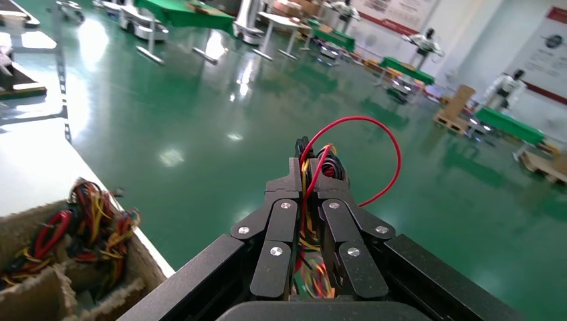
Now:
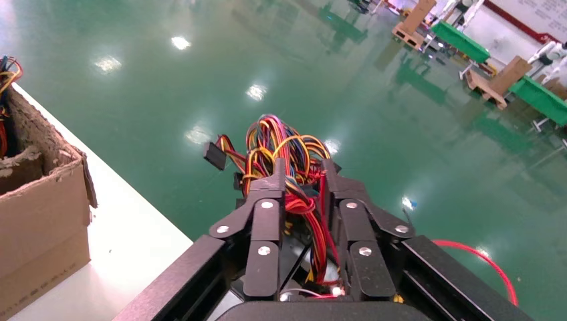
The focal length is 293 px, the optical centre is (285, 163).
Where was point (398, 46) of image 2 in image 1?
[441, 132]
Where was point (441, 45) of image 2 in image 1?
[488, 129]
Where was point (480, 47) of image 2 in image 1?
[531, 129]
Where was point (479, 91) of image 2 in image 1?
[541, 173]
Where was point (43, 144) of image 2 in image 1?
[147, 277]
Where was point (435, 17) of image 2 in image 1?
[476, 102]
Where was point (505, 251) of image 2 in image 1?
out of view
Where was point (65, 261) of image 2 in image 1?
out of view
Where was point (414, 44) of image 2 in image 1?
[458, 129]
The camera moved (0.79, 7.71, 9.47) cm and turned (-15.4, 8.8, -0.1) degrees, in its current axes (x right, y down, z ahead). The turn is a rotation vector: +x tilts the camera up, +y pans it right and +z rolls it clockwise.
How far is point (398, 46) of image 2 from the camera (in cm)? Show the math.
Same point in image 1: (441, 132)
Lens distortion: small
With the camera's turn undone = (441, 132) rotated by (15.4, -8.8, 0.1) degrees = (395, 53)
Disparity in y = 53 - 46 = 7 px, too small to triangulate
Estimated depth ≈ 534.8 cm
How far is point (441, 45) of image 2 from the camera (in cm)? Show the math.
Same point in image 1: (488, 129)
Lens distortion: small
With the camera's turn undone = (488, 129) rotated by (15.4, -8.8, 0.1) degrees = (438, 52)
Disparity in y = 52 - 45 = 7 px, too small to triangulate
Estimated depth ≈ 578.9 cm
